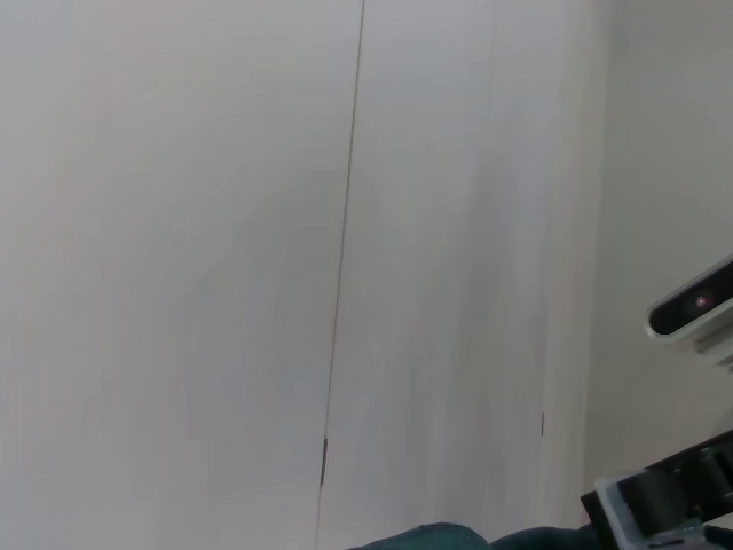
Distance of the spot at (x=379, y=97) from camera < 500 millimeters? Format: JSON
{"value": false}
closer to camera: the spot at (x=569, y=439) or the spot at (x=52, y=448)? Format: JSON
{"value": "spot at (x=52, y=448)"}
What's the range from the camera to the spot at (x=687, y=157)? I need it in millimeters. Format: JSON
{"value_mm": 1579}
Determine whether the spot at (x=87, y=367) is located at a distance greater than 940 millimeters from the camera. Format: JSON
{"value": false}
